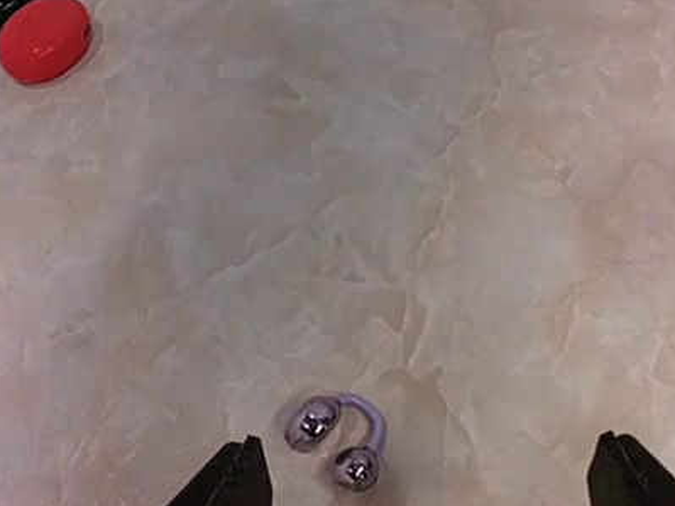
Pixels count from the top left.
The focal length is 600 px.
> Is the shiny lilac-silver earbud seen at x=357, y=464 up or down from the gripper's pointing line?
Down.
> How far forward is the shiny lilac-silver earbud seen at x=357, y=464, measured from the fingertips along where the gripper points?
4.1 cm.
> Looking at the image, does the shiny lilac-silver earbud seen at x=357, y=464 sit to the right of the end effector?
No.
